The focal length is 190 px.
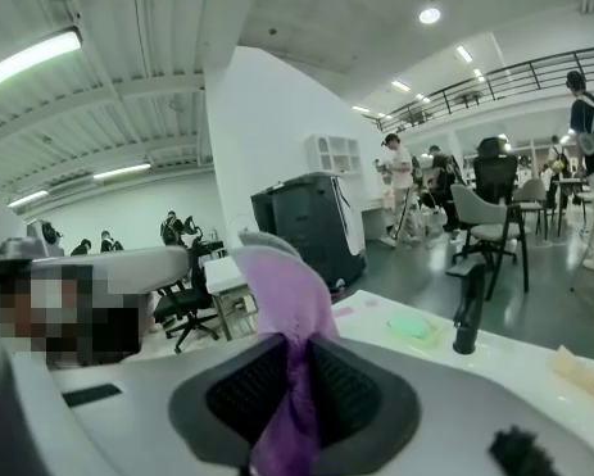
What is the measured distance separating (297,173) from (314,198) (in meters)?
1.43

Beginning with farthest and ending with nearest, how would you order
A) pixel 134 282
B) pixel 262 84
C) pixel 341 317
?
pixel 262 84, pixel 341 317, pixel 134 282

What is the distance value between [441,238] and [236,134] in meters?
3.02

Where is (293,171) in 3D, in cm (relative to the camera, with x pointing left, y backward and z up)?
(5.8, -269.5, 96.4)

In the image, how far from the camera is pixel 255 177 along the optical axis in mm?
2332

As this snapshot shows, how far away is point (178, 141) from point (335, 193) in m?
3.12

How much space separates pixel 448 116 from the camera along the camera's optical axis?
3.82 meters

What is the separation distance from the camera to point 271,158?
2487 millimetres

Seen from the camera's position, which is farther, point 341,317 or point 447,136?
point 447,136

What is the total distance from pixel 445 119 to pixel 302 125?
4337 millimetres

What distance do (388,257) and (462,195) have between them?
1.34m

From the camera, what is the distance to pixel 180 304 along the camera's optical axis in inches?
59.88

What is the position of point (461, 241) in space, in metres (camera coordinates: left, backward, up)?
(-2.188, -2.096, -0.051)

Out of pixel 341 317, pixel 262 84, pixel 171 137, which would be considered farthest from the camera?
pixel 171 137

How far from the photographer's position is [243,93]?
2.21 meters

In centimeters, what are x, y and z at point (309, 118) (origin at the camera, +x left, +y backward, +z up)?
(-20.0, -284.7, 195.0)

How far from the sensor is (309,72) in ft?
17.80

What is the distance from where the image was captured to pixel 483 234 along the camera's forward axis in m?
1.03

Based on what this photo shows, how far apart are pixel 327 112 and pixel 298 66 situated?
4.05m

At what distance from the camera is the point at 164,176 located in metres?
3.77

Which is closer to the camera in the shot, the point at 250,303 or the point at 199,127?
the point at 250,303

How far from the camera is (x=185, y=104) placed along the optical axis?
2186mm

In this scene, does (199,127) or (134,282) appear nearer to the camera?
(134,282)
